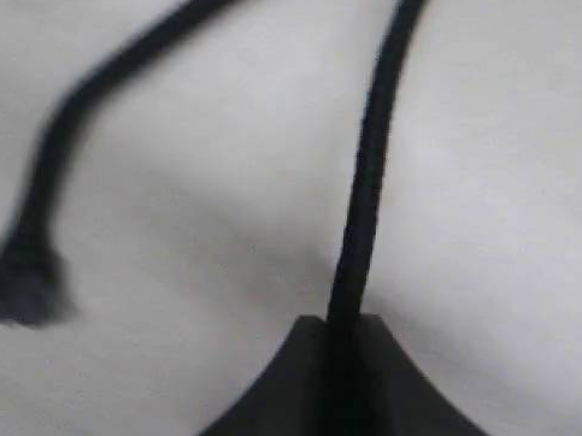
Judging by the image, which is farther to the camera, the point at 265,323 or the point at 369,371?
the point at 265,323

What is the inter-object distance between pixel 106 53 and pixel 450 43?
93 mm

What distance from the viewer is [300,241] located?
6.67 inches

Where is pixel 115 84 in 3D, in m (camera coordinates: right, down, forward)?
(-0.048, -0.036, 0.166)

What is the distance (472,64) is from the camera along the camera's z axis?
161 millimetres

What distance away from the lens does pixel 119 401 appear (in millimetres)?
175

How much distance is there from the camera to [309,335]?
10.4 centimetres

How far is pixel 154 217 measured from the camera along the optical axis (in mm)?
169

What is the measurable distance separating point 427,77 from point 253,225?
0.063 m

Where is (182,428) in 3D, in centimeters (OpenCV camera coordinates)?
(-3.1, 6.1, 17.5)

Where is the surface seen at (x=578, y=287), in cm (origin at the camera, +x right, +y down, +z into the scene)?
(8.1, 2.0, 16.4)

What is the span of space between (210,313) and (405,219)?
2.43 inches

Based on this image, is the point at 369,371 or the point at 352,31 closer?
the point at 369,371

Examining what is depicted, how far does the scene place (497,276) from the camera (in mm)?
164

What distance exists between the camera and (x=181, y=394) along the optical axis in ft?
0.572

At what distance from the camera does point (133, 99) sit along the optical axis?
0.166m

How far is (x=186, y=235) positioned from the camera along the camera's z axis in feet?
0.557

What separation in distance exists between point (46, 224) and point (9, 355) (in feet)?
0.129

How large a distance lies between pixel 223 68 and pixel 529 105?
85mm

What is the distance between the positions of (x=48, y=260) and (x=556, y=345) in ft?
0.475

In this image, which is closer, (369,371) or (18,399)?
(369,371)
